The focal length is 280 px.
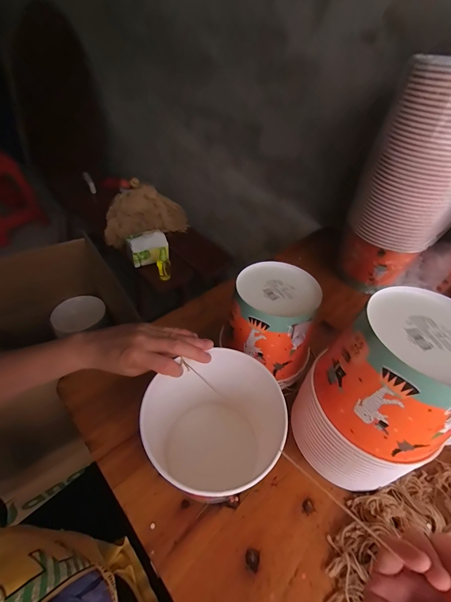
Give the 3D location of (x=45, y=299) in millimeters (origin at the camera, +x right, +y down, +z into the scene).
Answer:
(-565, -5, 876)

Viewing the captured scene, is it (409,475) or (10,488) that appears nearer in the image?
(409,475)

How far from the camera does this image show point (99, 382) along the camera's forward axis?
0.469 meters

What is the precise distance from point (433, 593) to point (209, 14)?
1400 millimetres

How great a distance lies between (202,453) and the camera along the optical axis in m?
0.404

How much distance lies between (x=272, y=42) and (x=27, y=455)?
1.503 m

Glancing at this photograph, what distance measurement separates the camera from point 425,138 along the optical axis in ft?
1.465

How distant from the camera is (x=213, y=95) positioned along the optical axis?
1.167 metres

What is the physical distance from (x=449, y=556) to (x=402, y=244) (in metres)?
0.519

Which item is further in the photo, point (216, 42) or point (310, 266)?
point (216, 42)

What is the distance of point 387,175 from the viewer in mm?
515

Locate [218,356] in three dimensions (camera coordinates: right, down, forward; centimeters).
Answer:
(-0.9, 7.5, 37.9)

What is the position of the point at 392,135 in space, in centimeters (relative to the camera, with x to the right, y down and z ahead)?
(29.8, -29.4, 49.8)

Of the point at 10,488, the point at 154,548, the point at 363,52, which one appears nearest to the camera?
the point at 154,548

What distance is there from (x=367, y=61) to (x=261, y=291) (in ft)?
2.183

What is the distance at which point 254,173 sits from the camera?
1102mm

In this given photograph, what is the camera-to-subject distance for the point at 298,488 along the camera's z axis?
381 millimetres

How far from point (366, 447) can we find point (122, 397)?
1.154 ft

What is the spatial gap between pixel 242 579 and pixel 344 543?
5.07 inches

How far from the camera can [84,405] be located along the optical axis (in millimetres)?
442

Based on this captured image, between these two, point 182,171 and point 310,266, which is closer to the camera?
point 310,266

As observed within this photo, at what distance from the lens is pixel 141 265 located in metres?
0.986

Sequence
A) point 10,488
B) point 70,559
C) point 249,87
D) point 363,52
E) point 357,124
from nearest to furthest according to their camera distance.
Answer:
point 70,559, point 10,488, point 363,52, point 357,124, point 249,87
